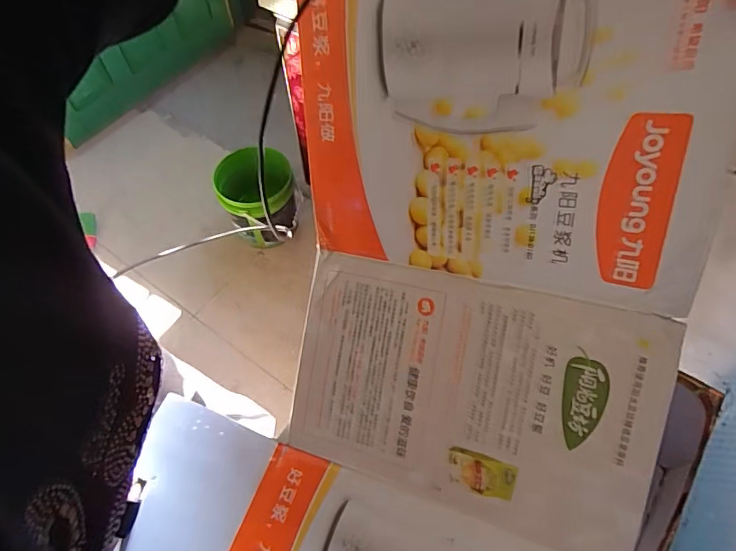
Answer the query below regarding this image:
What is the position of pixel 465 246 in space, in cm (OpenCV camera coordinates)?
(8.9, -2.7, 45.1)

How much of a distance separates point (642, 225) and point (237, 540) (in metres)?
0.482

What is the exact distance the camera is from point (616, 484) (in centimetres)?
41.6

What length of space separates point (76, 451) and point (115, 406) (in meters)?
0.033

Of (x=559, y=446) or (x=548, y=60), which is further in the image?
(x=559, y=446)

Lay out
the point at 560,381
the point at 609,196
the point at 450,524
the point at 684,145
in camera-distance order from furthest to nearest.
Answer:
the point at 450,524
the point at 560,381
the point at 609,196
the point at 684,145

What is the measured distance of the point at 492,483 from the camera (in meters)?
0.463

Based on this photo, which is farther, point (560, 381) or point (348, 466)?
point (348, 466)

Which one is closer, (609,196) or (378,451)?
(609,196)

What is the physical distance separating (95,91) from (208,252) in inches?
29.80

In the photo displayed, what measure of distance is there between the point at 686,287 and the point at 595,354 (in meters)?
0.086

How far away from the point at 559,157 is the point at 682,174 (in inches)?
3.27

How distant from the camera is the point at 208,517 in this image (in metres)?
0.513

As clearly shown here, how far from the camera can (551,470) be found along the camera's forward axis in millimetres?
439

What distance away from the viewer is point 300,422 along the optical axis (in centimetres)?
55.4

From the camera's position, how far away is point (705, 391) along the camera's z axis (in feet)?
1.928

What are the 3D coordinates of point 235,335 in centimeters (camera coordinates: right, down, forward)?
(-41.1, 18.8, 152.5)

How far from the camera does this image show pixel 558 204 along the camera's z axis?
0.392 meters

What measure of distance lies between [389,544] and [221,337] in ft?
3.739

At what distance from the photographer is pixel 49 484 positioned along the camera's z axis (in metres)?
0.261

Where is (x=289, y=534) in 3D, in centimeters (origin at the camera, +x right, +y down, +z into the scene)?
(-8.1, 26.7, 50.5)

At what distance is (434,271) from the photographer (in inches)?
18.84

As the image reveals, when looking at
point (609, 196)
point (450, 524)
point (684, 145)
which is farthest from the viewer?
point (450, 524)
